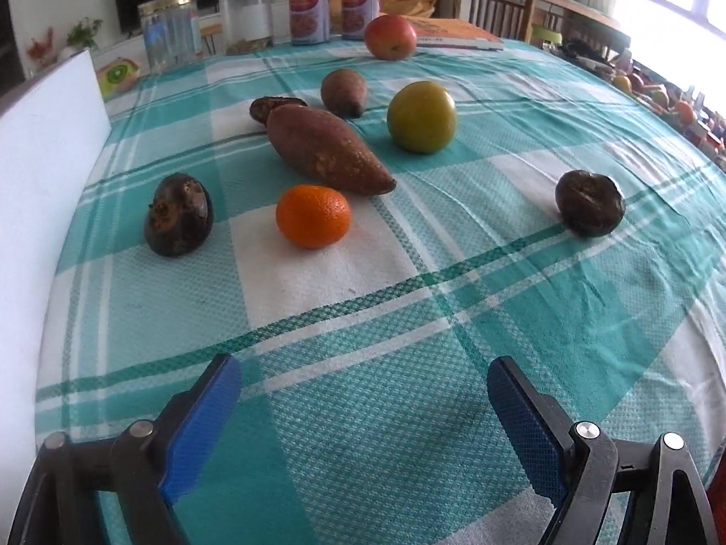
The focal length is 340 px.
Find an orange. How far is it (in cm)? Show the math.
Position in the image: (312, 214)
Edges: (275, 211), (350, 222)
Apparent span = √((350 - 275)² + (222 - 211)²) = 76 px
Real span ≈ 3.5 cm
Distance from the camera = focal length · real span / apparent span = 340 · 3.5 / 76 = 15.7 cm
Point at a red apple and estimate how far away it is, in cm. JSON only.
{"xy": [388, 37], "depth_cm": 35.6}
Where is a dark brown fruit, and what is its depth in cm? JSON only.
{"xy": [180, 211], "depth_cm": 14.9}
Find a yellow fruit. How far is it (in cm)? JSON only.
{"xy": [422, 119], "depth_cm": 20.5}
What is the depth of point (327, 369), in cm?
12.3
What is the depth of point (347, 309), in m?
0.141
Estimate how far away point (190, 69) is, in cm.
39.4
